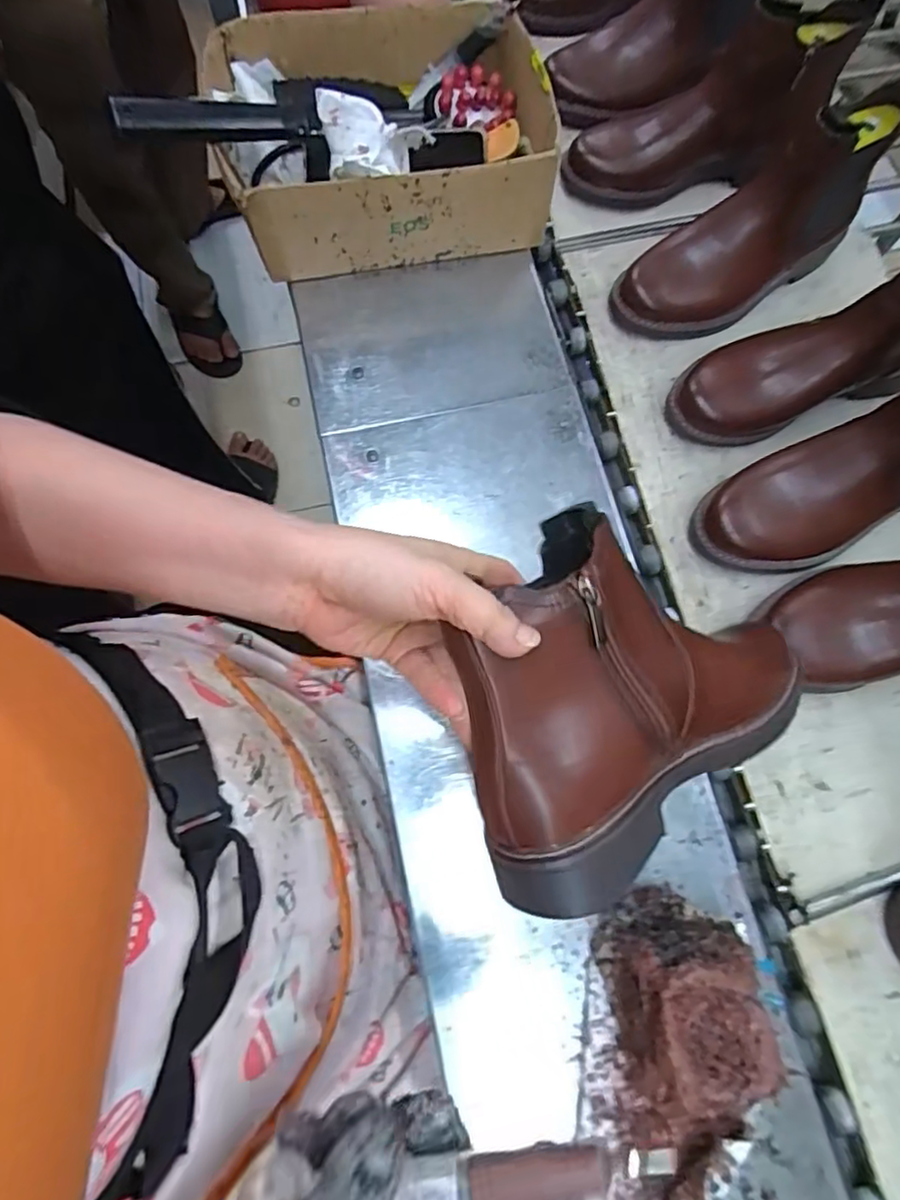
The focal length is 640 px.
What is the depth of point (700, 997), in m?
0.351
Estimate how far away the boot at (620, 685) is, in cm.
38.6
